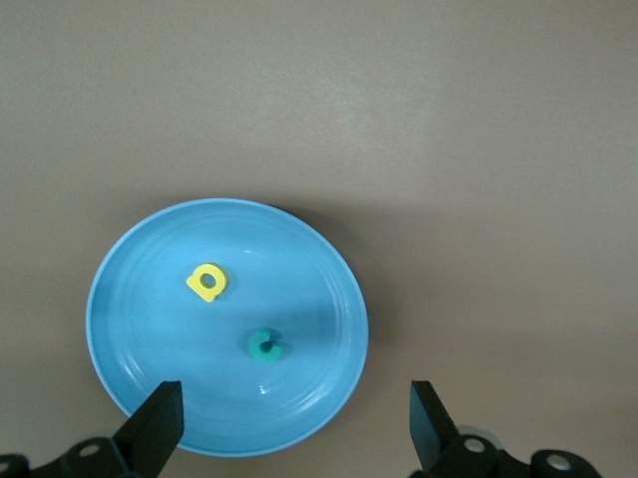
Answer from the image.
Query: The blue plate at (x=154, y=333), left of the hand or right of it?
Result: left
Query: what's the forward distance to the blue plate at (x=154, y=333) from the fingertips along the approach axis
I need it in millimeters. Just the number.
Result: 122
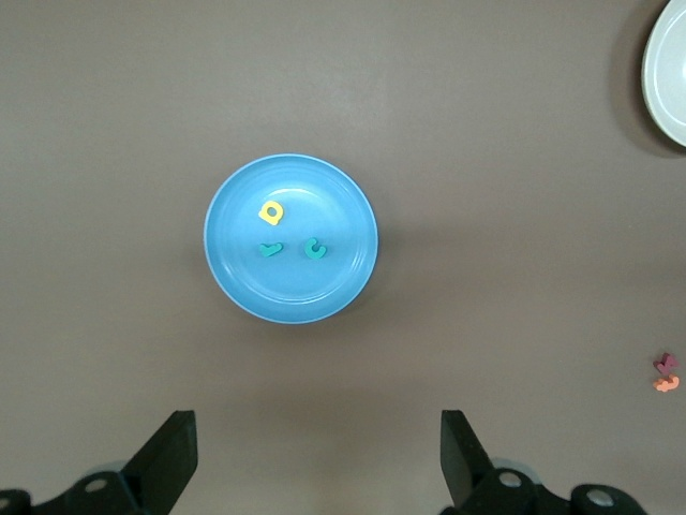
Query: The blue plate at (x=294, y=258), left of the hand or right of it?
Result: left
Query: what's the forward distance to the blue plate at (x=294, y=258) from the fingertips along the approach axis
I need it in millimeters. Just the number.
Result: 337
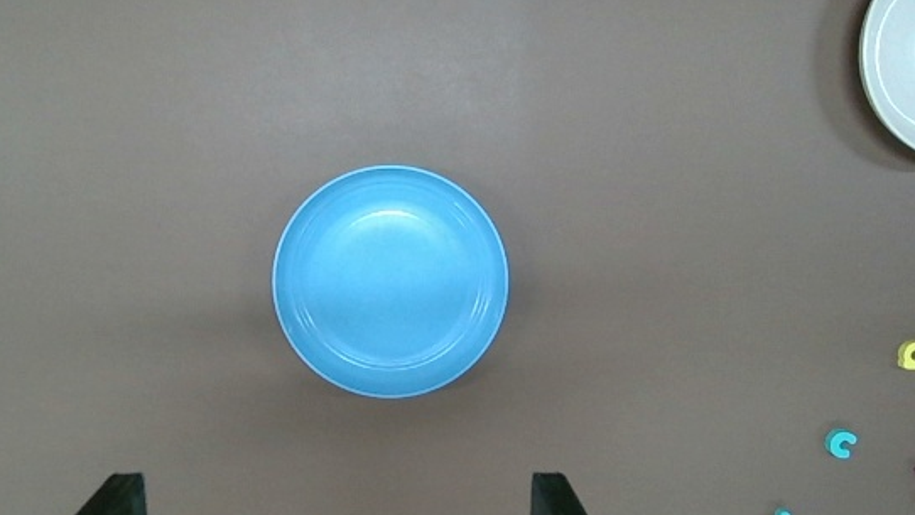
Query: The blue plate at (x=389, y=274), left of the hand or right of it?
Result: right
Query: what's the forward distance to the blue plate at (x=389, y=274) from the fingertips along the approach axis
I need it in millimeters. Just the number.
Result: 402
